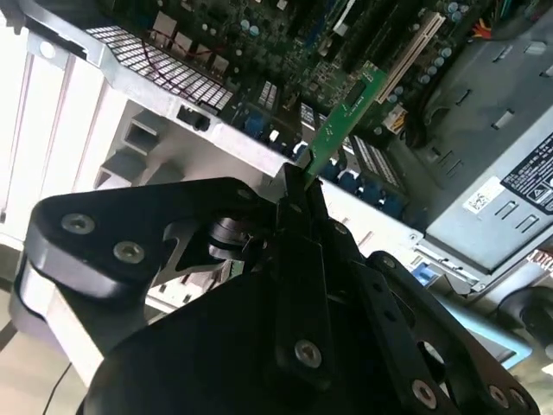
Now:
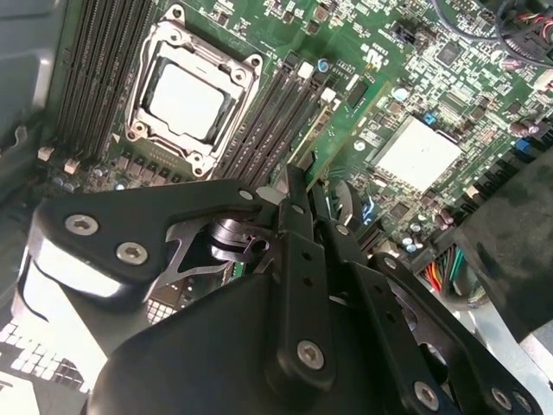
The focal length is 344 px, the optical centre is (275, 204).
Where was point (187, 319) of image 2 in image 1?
on the gripper
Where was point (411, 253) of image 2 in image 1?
[456, 24]
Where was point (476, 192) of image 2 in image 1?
out of view
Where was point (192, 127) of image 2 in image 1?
out of view
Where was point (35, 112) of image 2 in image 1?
out of view
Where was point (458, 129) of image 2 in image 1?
out of view
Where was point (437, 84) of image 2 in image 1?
out of view
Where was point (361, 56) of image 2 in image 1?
out of view
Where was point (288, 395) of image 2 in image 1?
on the gripper
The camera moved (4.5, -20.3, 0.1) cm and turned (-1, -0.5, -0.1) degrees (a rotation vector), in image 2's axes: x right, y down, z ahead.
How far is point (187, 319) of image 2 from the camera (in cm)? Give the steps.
Match in image 1: it moves with the camera, so can't triangulate
Depth by eye ~ 7.0 cm
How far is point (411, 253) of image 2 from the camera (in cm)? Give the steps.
Match in image 1: (456, 24)
Lens distortion: small
Corrected for the turn = (456, 24) rotated by (1, 0.5, 0.1) degrees = (462, 16)
Parallax in y = 16 - 253 = -237 px
Pixels from centre = 16 - 204 = -188 px
Depth = (focal length * move down - pixels from centre * move ahead) / parallax = (344 * (-20.3) - (-188) * 0.1) / (-237) = (-6983.2 - (-18.8)) / (-237) = -6964.4 / (-237) = 29.4 cm
